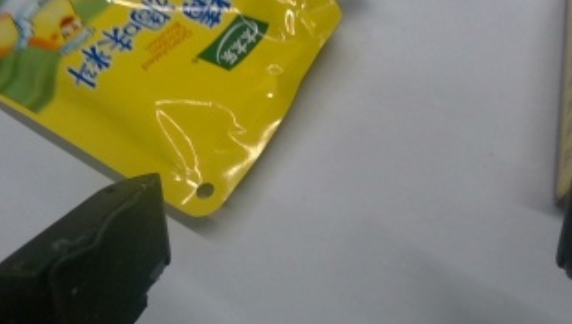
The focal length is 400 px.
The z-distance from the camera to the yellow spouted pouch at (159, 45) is 18.8 cm.
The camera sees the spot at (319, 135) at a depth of 17.3 cm.
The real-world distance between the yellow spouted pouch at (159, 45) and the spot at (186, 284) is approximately 10.7 cm.
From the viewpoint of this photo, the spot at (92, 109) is 17.9 cm away.
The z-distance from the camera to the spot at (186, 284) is 15.1 cm.
